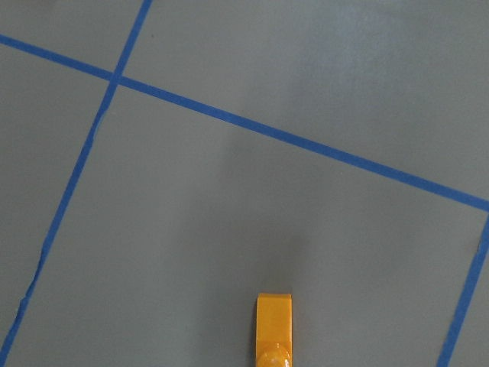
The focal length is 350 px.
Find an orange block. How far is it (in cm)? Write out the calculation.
Pixel: (273, 307)
Opposite edges: (256, 330), (291, 330)
Size in pixels = 291 - 256 = 35 px
Actual size ~ 3.1 cm
Depth = focal length * actual size / size in pixels = 350 * 3.1 / 35 = 31.0 cm
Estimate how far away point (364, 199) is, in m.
0.344
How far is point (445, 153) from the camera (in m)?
0.340
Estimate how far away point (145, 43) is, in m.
0.382
